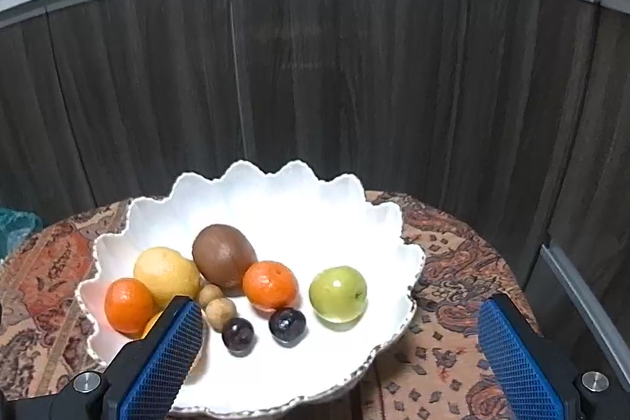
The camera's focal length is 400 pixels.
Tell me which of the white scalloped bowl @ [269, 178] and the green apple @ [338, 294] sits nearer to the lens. the green apple
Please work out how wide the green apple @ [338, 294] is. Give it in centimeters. approx. 4.7 cm
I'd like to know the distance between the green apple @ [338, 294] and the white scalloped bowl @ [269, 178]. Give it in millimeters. approx. 170 mm
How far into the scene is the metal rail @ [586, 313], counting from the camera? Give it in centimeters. approx. 40.4 cm
